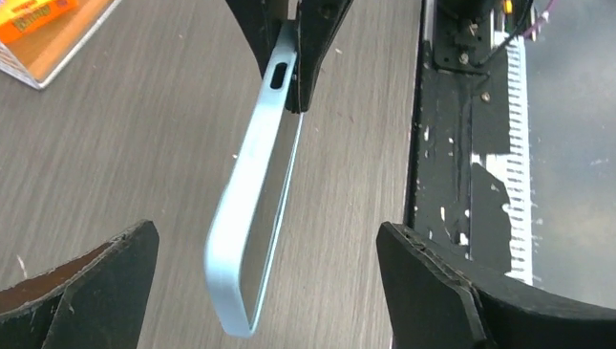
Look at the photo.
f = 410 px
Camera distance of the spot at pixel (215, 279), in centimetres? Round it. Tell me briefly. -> From where the picture was taken, the spot at pixel (215, 279) is about 13 centimetres away.
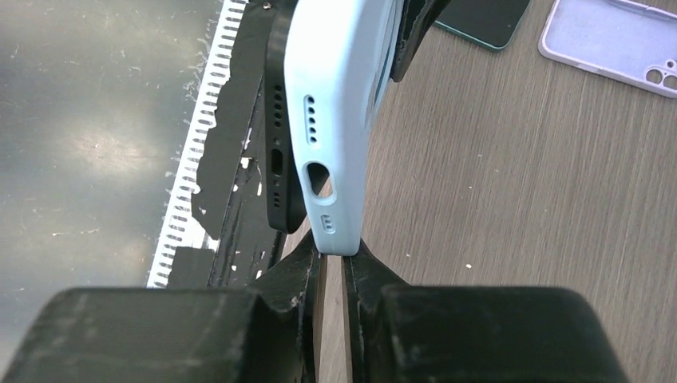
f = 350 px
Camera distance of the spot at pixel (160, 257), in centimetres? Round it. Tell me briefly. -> From where the picture was taken, the spot at pixel (160, 257) is about 38 centimetres away.
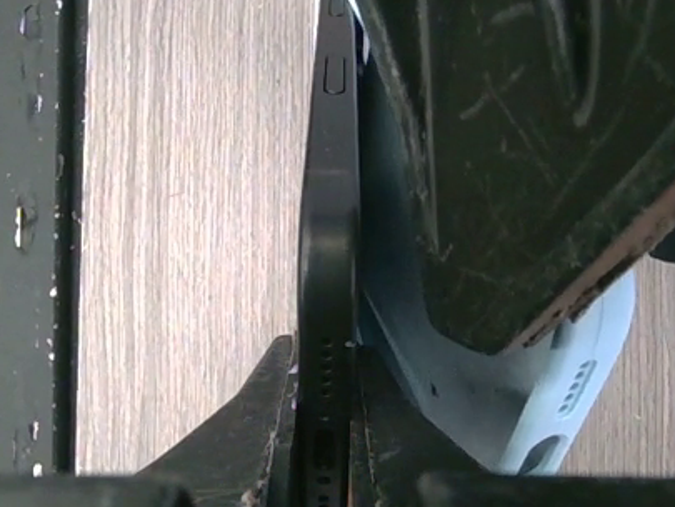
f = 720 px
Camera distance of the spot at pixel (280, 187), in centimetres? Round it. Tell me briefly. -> From where the picture was taken, the spot at pixel (280, 187) is about 35 centimetres away.
